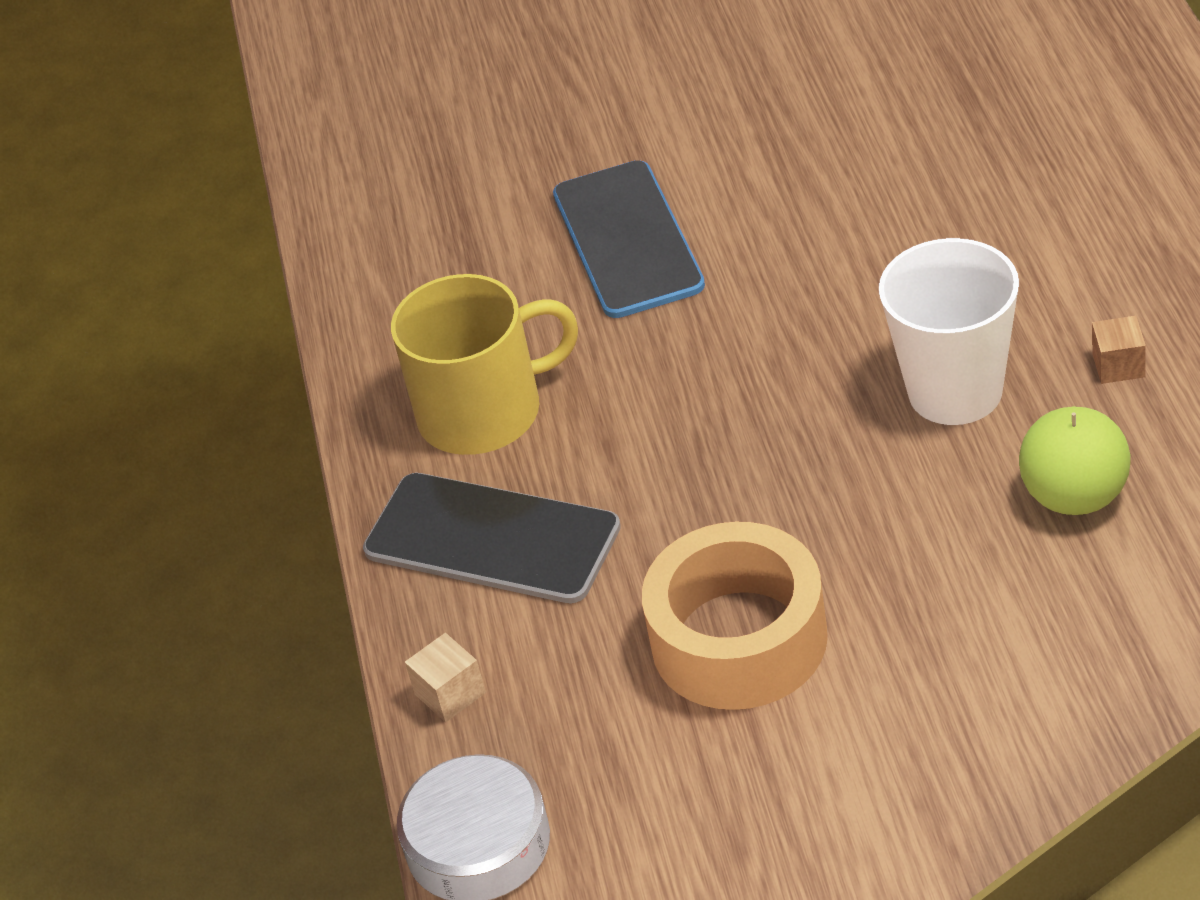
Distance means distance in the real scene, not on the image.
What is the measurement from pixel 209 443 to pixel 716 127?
133.3cm

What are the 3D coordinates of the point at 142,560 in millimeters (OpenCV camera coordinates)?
(-531, 128, 2995)

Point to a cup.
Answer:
(951,299)

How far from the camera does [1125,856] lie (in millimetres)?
1414

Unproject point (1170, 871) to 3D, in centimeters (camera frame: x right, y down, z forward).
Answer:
(31.3, 23.2, 141.9)

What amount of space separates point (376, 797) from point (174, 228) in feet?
3.336

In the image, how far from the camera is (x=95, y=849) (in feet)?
8.898

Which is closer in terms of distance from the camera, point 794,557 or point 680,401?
point 794,557

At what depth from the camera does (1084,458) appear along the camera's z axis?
5.144ft

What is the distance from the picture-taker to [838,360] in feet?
5.700

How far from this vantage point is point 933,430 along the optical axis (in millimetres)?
1680

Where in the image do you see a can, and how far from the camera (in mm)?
[473, 828], 1467 mm

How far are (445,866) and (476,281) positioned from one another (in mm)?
438

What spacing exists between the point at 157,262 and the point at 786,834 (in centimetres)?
206.3

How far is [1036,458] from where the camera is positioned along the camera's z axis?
158.1 cm

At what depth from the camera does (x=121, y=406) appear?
318.4 centimetres

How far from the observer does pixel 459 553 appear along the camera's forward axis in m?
1.653

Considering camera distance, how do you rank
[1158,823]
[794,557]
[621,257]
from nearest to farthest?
1. [1158,823]
2. [794,557]
3. [621,257]

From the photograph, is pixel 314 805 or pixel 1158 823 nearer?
pixel 1158 823
